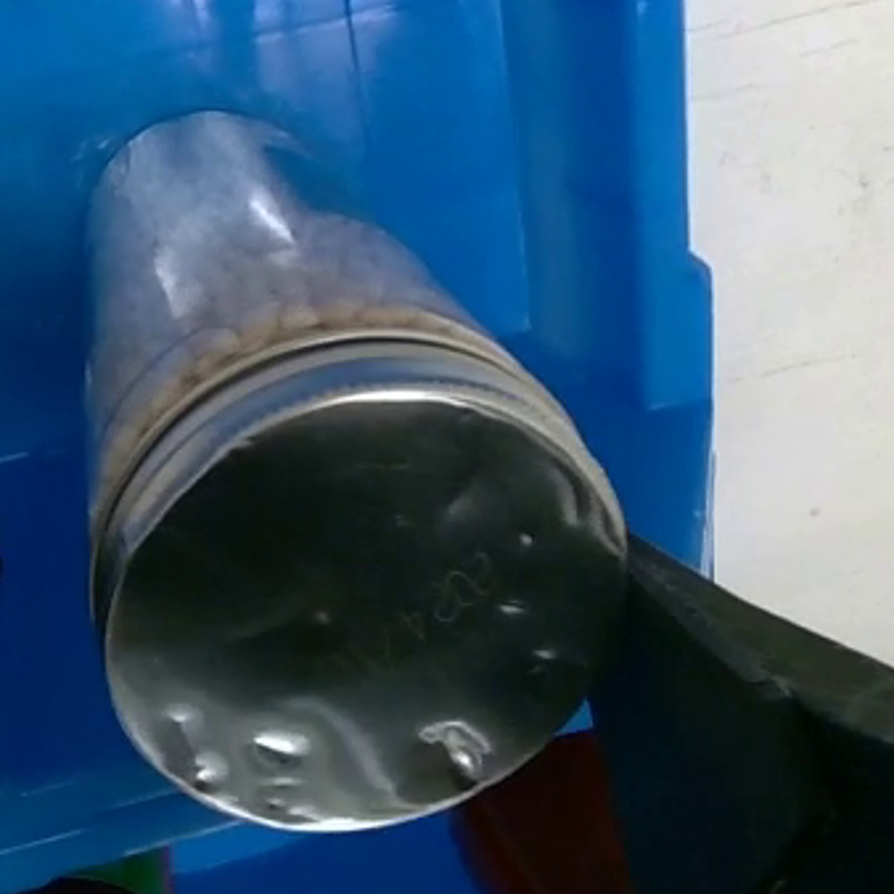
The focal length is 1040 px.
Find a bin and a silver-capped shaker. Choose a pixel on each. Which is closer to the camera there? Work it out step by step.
Bin: pixel (599, 46), depth ≈ 19.9 cm
Silver-capped shaker: pixel (347, 548), depth ≈ 10.6 cm
Depths: 10.6 < 19.9
Closer to the camera: silver-capped shaker
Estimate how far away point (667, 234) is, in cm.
20.7
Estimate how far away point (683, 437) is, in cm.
21.7
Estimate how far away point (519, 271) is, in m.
0.259
